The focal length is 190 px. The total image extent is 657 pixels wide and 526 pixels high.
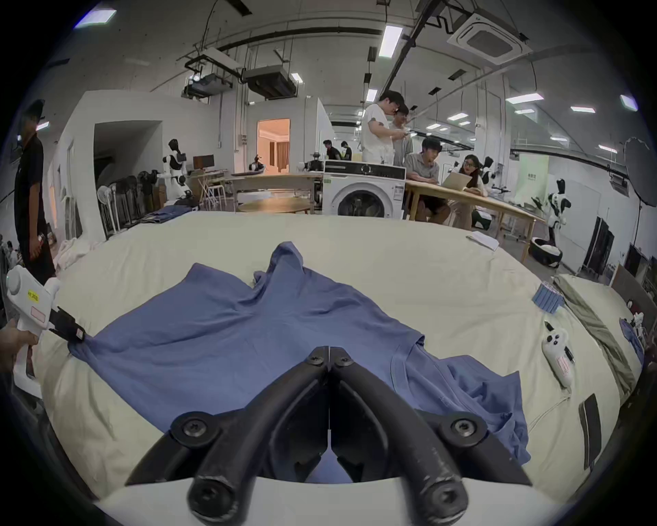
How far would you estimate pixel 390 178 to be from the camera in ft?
4.01

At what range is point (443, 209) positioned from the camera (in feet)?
6.03

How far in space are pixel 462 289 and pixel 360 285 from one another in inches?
9.84

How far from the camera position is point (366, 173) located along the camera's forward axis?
4.011 ft

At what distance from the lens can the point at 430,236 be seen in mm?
710

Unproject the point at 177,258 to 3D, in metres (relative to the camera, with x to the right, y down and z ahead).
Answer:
(-0.439, -0.014, 0.456)

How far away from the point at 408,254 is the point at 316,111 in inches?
246.48

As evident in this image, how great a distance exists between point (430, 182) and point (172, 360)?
2196 mm

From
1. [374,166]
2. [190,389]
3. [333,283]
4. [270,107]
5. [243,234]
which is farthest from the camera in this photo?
[270,107]

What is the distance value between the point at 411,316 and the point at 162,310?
0.46m

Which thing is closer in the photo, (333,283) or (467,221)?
(333,283)

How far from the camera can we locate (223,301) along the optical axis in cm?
31.3

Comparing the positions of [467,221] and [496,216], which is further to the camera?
[496,216]

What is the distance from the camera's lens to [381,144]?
1.54m

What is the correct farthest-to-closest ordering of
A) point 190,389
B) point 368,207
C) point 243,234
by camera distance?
point 368,207 → point 243,234 → point 190,389

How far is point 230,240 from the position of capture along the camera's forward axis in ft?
1.93

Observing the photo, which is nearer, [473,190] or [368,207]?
[368,207]

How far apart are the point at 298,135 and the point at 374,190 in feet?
17.50

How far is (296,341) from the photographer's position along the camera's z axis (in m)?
0.26

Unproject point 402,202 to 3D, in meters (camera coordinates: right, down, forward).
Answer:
(0.542, -0.444, 1.309)

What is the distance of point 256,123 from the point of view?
4935 millimetres

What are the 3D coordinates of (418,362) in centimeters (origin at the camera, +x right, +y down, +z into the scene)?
(12.3, 13.5, 22.6)

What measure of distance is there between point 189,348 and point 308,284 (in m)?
0.23
